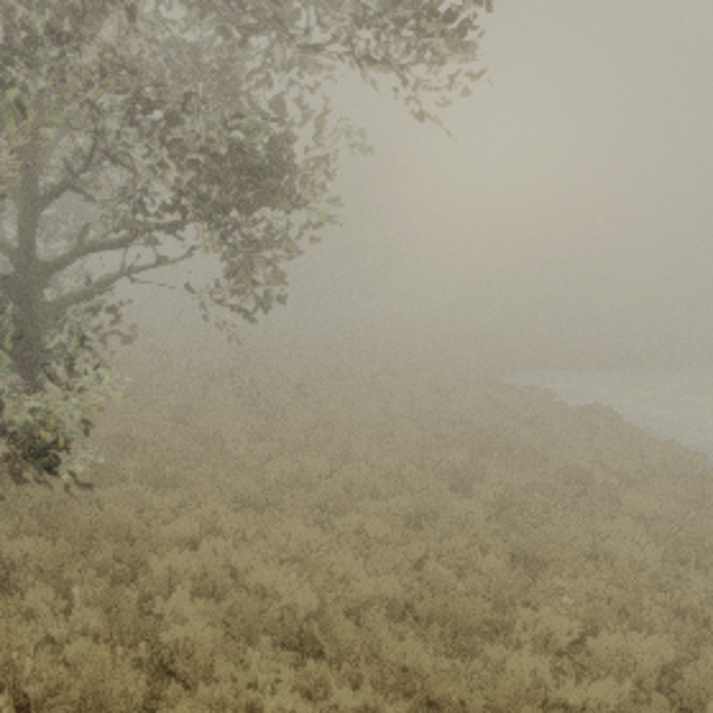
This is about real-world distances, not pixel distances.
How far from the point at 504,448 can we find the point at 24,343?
11.5 m

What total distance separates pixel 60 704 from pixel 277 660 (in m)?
2.25

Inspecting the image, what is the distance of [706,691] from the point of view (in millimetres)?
8535

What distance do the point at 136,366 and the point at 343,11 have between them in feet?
57.9

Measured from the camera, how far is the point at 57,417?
8225mm

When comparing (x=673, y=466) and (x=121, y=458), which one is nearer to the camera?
(x=121, y=458)

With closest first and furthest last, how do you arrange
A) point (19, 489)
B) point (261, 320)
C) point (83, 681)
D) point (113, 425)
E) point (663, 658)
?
point (83, 681) < point (663, 658) < point (19, 489) < point (113, 425) < point (261, 320)

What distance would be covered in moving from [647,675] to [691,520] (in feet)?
21.1

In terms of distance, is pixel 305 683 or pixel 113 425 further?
pixel 113 425

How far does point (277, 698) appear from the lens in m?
6.74

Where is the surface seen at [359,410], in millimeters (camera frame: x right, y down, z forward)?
(-67, 1426, 21245)

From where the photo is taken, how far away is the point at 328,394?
23890mm

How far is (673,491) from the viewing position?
16754mm

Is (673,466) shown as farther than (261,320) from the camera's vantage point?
No

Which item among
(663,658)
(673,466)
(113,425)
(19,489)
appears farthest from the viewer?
(673,466)

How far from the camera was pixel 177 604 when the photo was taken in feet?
26.4

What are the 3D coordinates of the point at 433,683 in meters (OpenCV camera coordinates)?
(0.63, 2.90, 7.34)

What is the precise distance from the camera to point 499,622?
32.1 feet

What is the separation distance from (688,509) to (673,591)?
4.96 m

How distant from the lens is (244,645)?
7889 mm

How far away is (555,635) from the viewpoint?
348 inches

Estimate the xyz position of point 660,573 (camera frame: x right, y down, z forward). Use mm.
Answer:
(3807, 2855, 11407)
